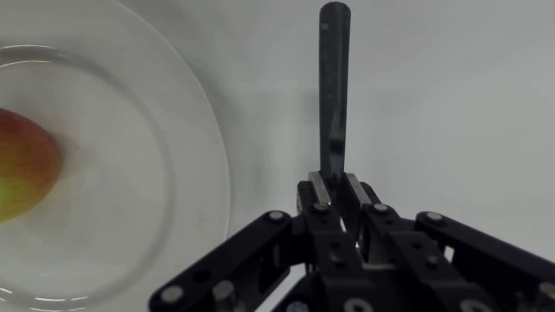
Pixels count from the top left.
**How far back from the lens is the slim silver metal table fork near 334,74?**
I'd estimate 15.9 cm.

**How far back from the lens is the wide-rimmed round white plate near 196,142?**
I'd estimate 19.4 cm.

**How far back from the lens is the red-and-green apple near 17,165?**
I'd estimate 16.0 cm.

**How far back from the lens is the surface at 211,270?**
I'd estimate 8.9 cm.

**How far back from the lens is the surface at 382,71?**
I'd estimate 20.5 cm.

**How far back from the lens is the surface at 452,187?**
I'd estimate 21.5 cm.

